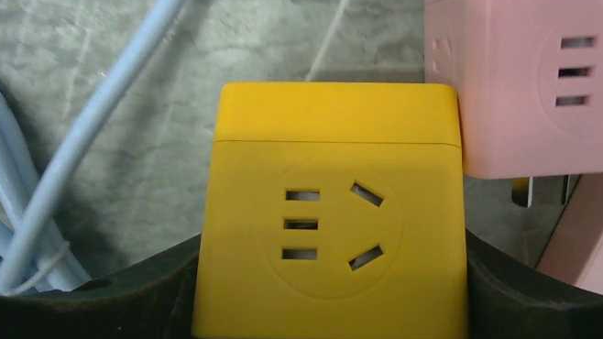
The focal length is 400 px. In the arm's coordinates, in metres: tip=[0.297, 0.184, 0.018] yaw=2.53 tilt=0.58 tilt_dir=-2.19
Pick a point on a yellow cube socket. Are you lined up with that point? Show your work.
Yellow cube socket: at (331, 263)
Spot straight below the gripper: (343, 212)
Offset right in the image ≈ -0.001 m
Offset up in the image ≈ 0.013 m (as if seen from straight overhead; perspective puts the point's pixel below the landing spot)
Image right, in the arm's axes = (cos(yaw), sin(yaw)) = (cos(2.53), sin(2.53)) = (-0.819, 0.574)
Image up, in the arm's axes = (-sin(yaw), cos(yaw)) = (-0.574, -0.819)
Move = offset right * image right + offset up * image up = -0.001 * (-0.819, 0.574) + 0.013 * (-0.574, -0.819) = (-0.007, -0.011) m
Goal = tip + move = (0.297, 0.184) + (-0.007, -0.011) = (0.290, 0.173) m
Length of the move = sqrt((-0.007)^2 + (-0.011)^2) = 0.013 m
Lined up (within 0.02 m)? 0.013 < 0.02, so yes
